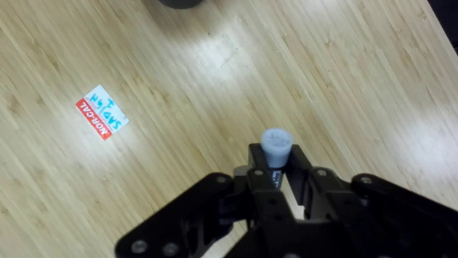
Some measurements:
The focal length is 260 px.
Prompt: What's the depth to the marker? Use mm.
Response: 157

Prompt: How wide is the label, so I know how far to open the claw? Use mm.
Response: 51

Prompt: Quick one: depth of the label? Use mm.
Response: 290

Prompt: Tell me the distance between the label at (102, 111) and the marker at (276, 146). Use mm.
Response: 217

